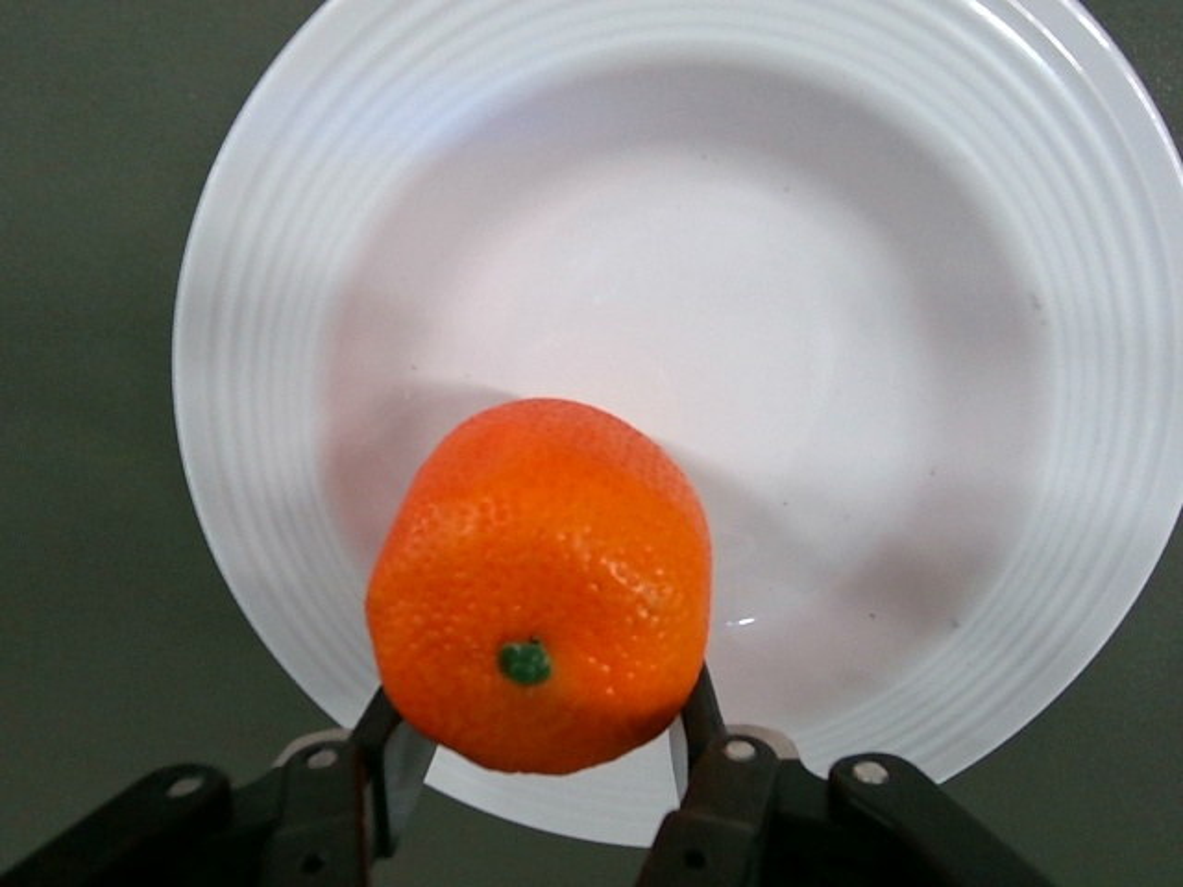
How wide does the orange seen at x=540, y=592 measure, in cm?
6.0 cm
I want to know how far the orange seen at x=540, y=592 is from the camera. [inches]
4.6 in
